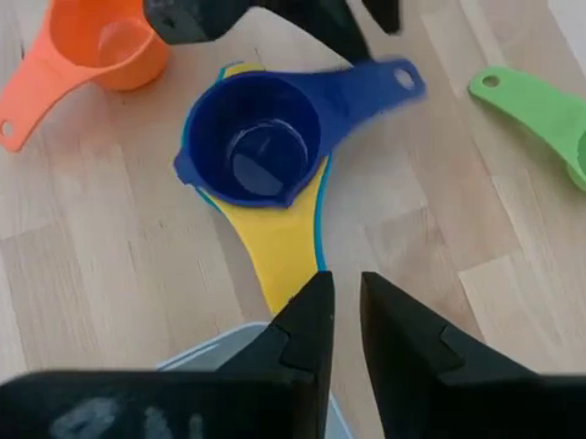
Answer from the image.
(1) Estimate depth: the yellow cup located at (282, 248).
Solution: 20.5cm
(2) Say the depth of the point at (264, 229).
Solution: 20.5cm
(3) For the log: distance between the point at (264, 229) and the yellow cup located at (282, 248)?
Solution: 1.3cm
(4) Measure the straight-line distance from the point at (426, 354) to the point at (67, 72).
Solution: 27.3cm
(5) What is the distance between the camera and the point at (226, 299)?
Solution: 26.2cm
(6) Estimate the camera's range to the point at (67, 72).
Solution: 25.2cm
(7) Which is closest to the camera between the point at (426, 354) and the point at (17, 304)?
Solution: the point at (426, 354)
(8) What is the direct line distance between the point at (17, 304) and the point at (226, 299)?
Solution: 13.9cm
